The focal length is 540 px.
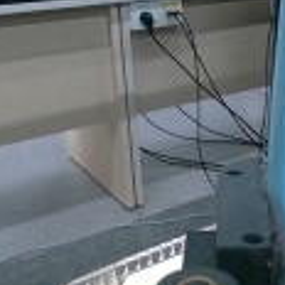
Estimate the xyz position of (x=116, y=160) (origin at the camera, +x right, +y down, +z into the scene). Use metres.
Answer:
(-0.077, 0.062, 1.808)

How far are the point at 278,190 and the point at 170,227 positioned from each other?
5.412 ft

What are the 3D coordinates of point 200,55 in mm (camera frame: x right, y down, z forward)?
(187, -275, 1695)

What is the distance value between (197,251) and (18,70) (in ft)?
4.891

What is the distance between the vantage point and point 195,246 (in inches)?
3.53

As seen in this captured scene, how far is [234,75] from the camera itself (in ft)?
5.810

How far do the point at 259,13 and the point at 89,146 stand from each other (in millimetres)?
754

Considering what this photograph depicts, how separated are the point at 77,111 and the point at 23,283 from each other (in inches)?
20.10

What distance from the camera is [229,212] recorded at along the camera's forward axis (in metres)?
0.089

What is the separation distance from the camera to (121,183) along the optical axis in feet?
5.975

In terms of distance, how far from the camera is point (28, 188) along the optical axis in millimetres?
2074

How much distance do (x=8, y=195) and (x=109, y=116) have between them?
58.4 cm

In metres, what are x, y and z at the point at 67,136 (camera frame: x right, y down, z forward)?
(-0.281, -0.022, 2.176)

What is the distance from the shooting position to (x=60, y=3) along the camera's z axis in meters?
1.050

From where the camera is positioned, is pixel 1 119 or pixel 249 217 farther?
pixel 1 119

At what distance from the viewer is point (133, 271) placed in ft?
0.789

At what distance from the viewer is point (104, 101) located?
5.437 feet

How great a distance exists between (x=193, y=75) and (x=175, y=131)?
1.616 feet

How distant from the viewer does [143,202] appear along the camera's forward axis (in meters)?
1.854
